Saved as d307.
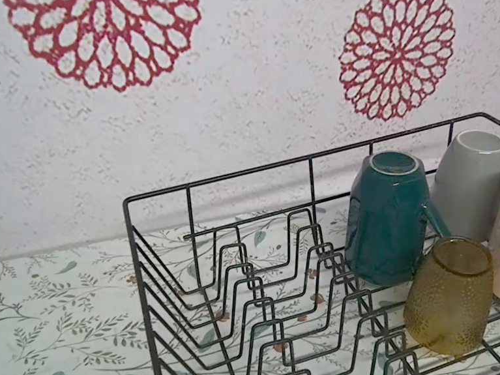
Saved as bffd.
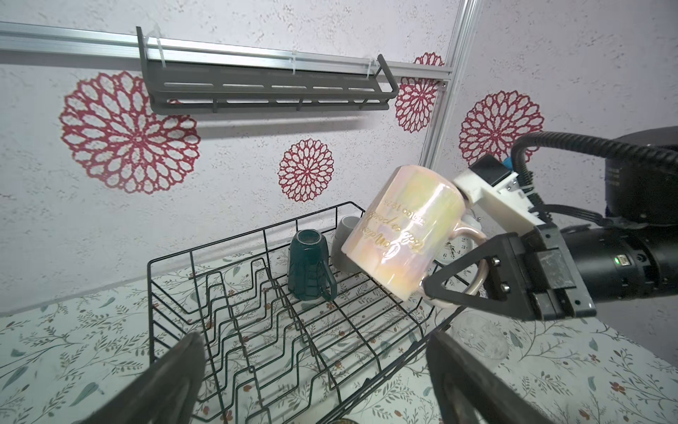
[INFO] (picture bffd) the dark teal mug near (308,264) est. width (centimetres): 7.6
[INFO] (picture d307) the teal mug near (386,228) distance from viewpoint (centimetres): 42.0
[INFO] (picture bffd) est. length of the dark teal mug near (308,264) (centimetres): 13.1
